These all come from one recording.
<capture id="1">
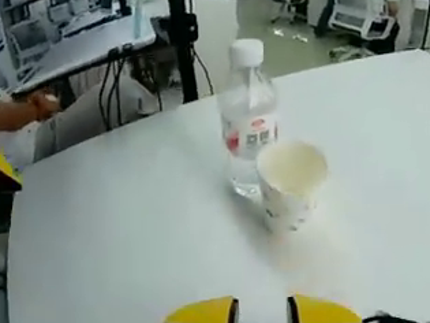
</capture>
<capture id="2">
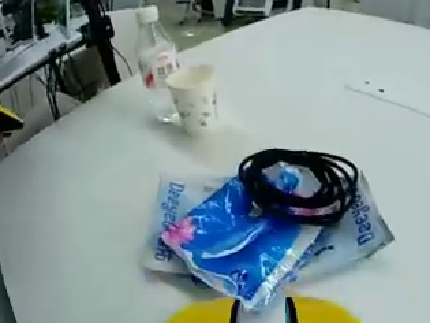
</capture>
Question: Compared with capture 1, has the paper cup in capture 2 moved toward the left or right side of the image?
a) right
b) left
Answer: b) left

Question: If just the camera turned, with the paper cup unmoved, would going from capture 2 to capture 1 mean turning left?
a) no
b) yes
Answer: b) yes

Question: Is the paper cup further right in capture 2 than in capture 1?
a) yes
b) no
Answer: b) no

